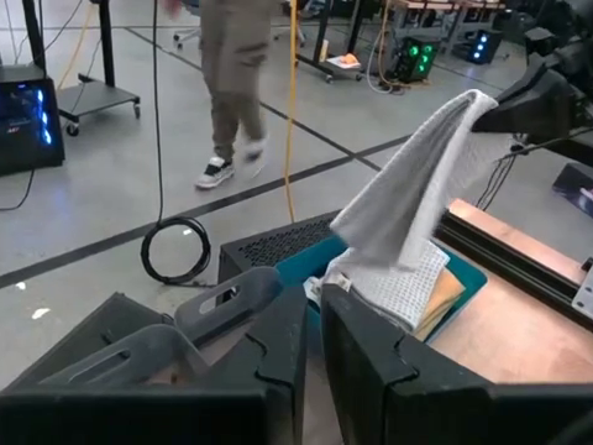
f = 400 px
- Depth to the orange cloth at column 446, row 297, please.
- 0.54 m.
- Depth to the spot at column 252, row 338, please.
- 0.07 m.
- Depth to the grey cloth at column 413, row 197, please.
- 0.39 m.
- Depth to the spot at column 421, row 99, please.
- 4.47 m.
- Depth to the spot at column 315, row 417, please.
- 0.41 m.
